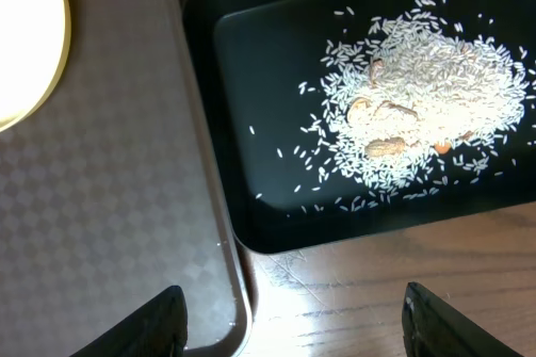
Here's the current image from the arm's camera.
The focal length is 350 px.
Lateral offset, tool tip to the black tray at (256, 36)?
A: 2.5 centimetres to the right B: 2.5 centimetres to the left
B
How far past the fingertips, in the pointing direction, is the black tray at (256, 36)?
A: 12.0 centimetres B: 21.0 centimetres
B
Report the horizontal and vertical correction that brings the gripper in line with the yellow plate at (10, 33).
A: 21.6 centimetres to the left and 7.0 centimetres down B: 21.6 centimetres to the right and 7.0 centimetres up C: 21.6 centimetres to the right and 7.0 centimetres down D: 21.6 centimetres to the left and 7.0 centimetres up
D
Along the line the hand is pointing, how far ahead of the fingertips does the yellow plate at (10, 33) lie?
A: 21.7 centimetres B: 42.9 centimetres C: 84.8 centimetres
A
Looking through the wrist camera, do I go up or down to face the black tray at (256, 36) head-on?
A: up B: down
A
